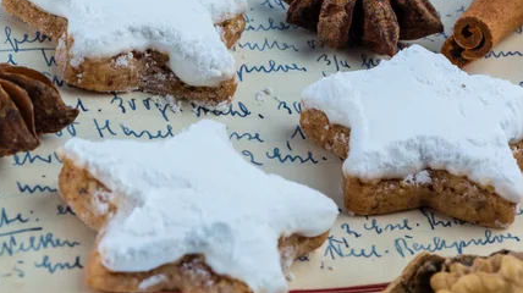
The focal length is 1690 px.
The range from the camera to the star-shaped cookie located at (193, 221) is 26.1 cm.
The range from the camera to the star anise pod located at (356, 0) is 32.2 cm.
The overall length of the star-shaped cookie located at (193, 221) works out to 4.1 cm.
